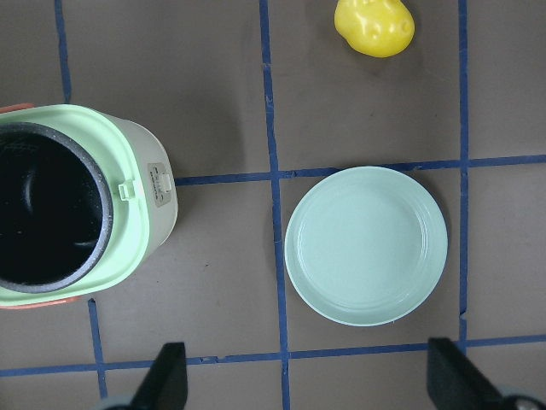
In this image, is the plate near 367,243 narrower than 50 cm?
yep
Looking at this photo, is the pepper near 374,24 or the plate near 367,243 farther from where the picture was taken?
the plate
